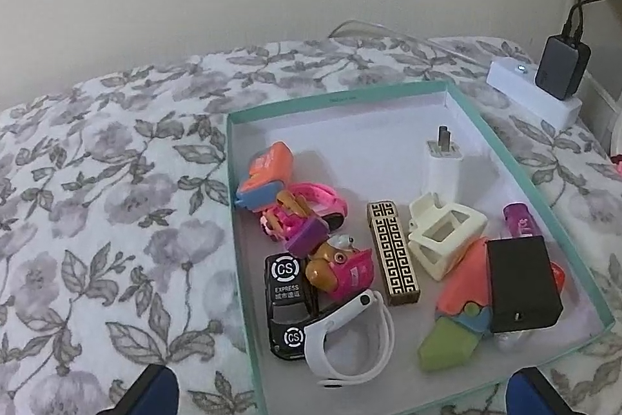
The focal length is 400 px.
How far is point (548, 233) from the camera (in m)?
0.282
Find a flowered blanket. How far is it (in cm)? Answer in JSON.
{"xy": [47, 252], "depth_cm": 30.6}
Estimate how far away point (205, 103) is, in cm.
42.5
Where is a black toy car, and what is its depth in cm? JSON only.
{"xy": [291, 296], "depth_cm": 23.9}
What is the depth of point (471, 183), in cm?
33.1
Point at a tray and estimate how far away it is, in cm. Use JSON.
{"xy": [358, 141], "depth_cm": 36.8}
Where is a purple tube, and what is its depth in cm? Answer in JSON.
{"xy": [519, 220], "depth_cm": 28.6}
